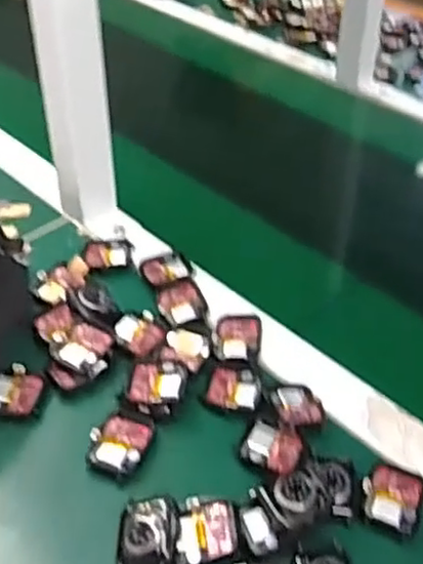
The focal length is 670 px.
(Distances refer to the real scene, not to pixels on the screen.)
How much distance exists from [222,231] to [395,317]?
18.5cm

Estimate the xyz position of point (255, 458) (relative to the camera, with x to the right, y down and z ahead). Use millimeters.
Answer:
(31, 116, 475)

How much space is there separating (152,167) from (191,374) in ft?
0.80

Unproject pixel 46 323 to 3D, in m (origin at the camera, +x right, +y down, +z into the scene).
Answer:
(-0.130, 0.031, 0.565)

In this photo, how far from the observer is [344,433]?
49.3 cm

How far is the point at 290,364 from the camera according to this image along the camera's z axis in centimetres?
54.1

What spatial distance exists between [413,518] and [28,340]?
0.30m

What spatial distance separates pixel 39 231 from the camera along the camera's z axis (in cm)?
66.8

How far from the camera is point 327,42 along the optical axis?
1.00 meters

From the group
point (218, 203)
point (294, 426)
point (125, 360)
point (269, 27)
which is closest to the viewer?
point (294, 426)

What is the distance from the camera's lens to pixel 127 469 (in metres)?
0.47

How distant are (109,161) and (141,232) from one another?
0.246ft

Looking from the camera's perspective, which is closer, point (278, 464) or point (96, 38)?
point (278, 464)

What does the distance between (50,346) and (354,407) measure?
23.4cm

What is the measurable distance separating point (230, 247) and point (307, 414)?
0.22 meters

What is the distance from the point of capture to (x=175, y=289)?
592 millimetres

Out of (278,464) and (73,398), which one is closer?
(278,464)

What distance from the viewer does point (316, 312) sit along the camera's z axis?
0.65 meters

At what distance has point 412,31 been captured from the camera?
1073 mm

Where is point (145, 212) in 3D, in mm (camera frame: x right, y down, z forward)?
(-65, -70, 677)

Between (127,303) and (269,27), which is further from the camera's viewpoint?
(269,27)

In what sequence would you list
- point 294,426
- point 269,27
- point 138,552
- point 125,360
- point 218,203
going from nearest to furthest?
point 138,552 < point 294,426 < point 125,360 < point 218,203 < point 269,27

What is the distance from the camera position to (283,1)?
1104mm
